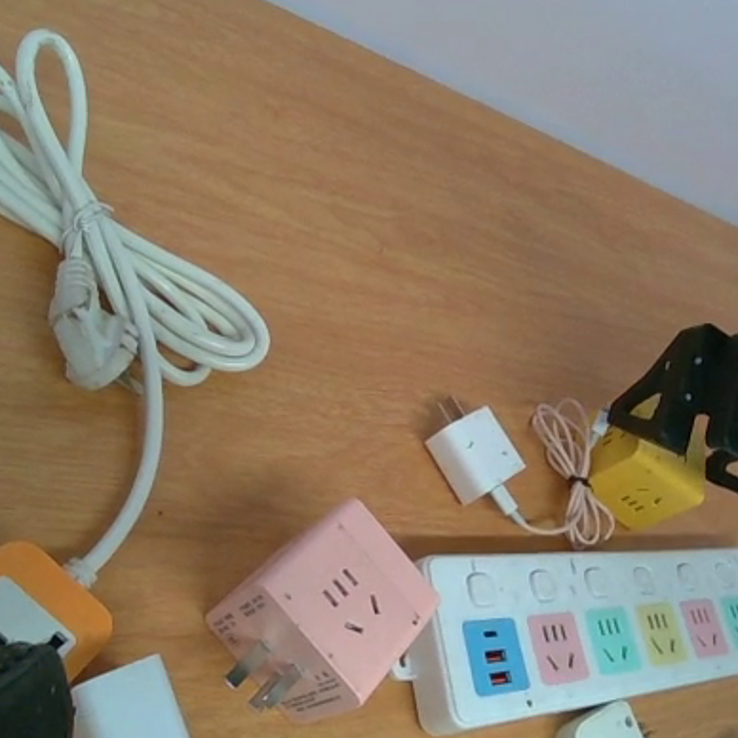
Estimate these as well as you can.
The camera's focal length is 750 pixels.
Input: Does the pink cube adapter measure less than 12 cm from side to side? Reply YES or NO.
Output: YES
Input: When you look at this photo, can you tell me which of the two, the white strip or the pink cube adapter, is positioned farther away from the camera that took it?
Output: white strip
